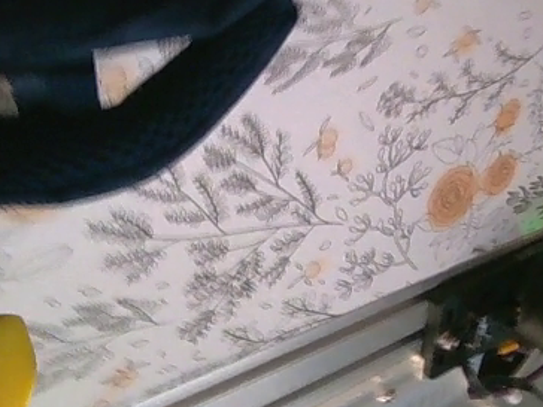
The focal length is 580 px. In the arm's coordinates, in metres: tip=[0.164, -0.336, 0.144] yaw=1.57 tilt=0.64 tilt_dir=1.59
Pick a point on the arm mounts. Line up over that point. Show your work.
Arm mounts: pixel (530, 312)
Going straight down, the gripper lands at: (89, 108)
Error right in the picture ~ 0.241 m
Error up in the picture ~ -0.203 m
Picture right, in the arm's axes = (cos(yaw), sin(yaw)) = (cos(1.57), sin(1.57)) = (0.001, 1.000)
Picture up, in the arm's axes = (-sin(yaw), cos(yaw)) = (-1.000, 0.001)
Move = error right * picture right + error up * picture up = 0.241 * (0.001, 1.000) + (-0.203) * (-1.000, 0.001) = (0.203, 0.241) m
Target = tip + move = (0.164, -0.336) + (0.203, 0.241) = (0.367, -0.095) m
Distance to move = sqrt(0.203**2 + 0.241**2) = 0.315 m
Lined up before moving (within 0.02 m)? 0.315 >= 0.02, so no
